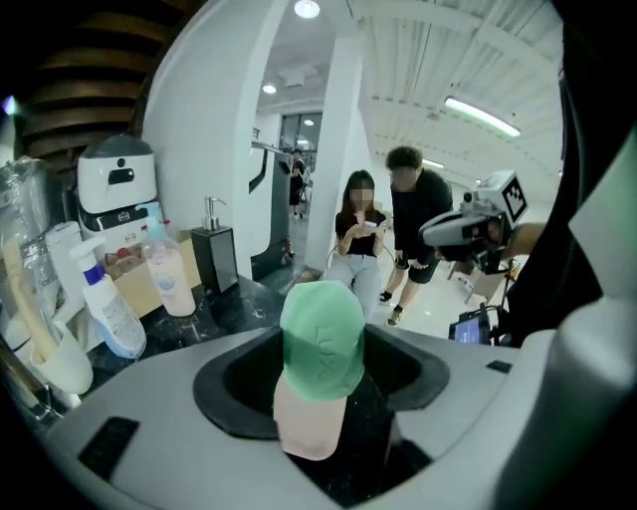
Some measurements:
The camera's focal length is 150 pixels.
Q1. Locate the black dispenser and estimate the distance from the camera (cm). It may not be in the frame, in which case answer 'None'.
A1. column 215, row 258, 24.4 cm

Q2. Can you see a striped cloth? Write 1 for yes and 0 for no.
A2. 0

